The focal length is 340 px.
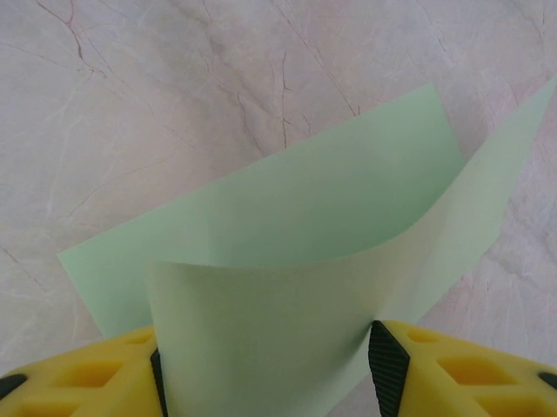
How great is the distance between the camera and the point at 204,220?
125 mm

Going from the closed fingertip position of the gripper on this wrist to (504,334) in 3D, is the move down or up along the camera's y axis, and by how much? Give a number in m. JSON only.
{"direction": "down", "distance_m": 0.034}

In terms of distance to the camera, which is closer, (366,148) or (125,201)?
(125,201)

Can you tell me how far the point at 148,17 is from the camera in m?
0.123

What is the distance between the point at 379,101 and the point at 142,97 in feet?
0.358

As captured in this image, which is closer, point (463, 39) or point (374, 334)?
point (374, 334)

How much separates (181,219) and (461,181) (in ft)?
0.491

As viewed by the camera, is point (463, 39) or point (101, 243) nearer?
point (101, 243)

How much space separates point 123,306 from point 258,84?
98 millimetres

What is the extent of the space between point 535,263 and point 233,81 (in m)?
0.208

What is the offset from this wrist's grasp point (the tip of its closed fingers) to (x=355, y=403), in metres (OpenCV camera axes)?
(0.033, 0.047, 0.051)

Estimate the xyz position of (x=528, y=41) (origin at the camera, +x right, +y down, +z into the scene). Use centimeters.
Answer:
(17.1, -11.4, 22.8)

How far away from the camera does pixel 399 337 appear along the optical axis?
0.077 metres

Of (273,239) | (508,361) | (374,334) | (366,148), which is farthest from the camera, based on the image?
(366,148)

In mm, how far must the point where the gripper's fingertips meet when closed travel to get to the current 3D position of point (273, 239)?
49

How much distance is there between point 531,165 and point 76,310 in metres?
0.258

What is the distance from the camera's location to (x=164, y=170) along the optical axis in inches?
4.74

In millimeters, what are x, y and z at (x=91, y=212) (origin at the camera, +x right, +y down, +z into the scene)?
(-59, 1, 110)

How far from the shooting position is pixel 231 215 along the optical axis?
12.9 cm

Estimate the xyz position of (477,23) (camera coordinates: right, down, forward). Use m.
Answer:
(0.124, -0.114, 0.206)

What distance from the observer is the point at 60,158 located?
10.7 centimetres

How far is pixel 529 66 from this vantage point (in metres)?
0.226

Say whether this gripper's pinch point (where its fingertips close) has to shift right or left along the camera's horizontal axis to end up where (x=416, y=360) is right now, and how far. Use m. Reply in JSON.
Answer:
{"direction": "right", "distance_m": 0.026}

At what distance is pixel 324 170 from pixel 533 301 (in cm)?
16.0

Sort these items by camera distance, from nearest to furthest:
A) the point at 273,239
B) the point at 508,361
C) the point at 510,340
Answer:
the point at 508,361 → the point at 273,239 → the point at 510,340

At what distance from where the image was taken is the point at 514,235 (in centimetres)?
20.1

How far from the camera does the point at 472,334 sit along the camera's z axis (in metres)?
0.178
